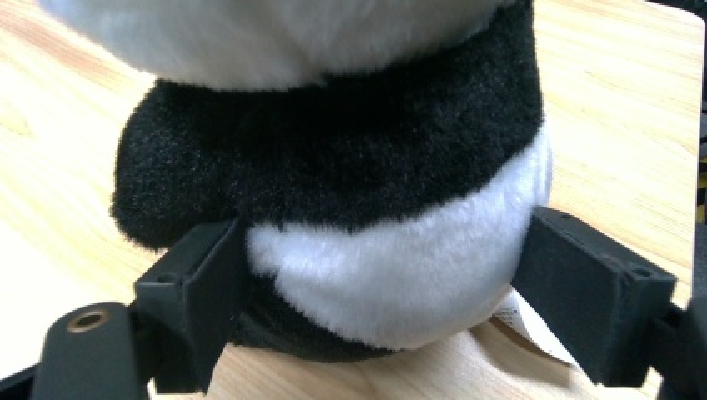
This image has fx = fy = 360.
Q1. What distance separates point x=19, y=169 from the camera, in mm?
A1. 193

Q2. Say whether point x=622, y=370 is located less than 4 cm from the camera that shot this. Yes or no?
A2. no

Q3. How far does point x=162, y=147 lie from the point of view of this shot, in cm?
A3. 8.2

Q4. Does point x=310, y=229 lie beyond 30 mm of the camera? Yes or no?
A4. yes

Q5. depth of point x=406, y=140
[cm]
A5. 7.2

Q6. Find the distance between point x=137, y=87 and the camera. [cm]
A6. 24.2

